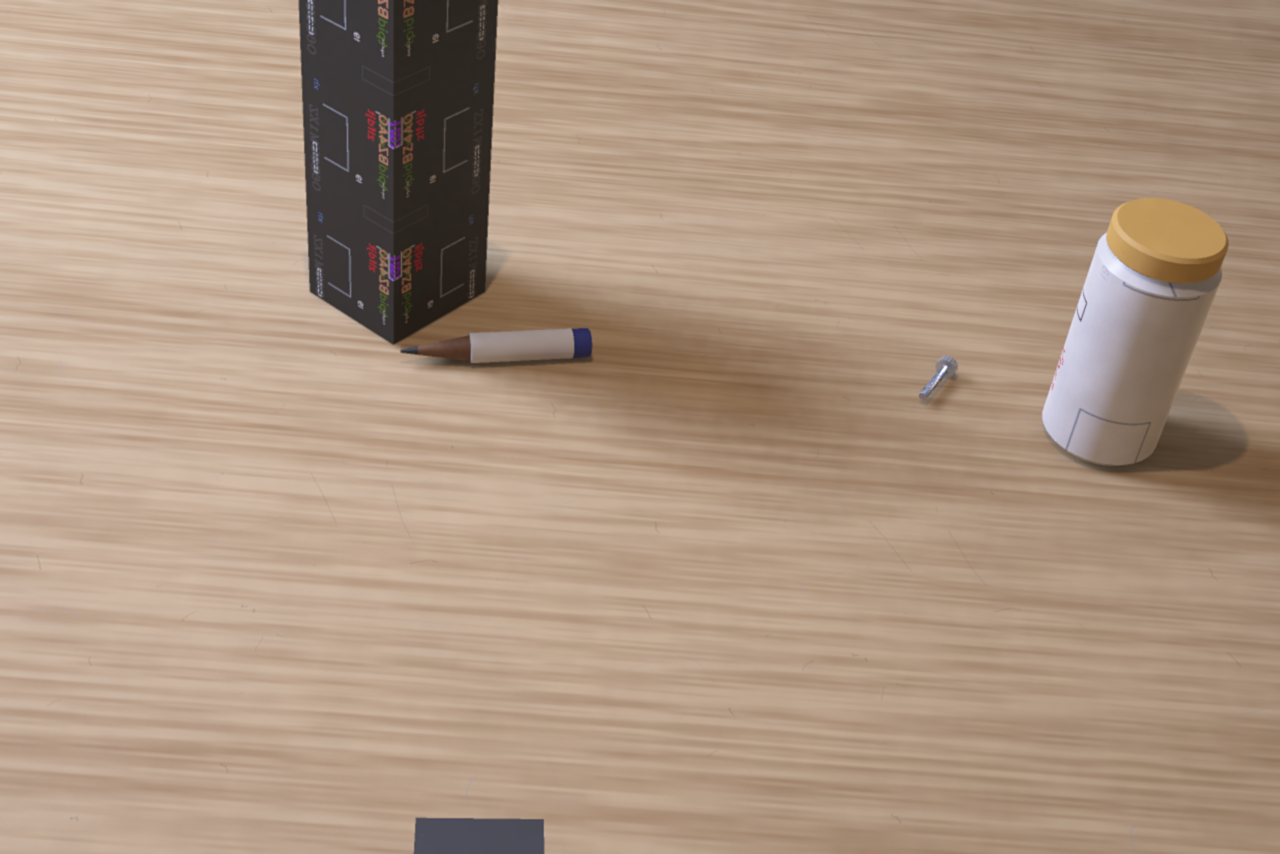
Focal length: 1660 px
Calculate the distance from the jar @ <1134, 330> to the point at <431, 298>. Approximately 37.6cm
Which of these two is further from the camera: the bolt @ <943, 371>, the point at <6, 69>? The point at <6, 69>
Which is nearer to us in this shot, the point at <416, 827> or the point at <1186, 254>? The point at <416, 827>
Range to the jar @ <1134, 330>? Approximately 83.6cm
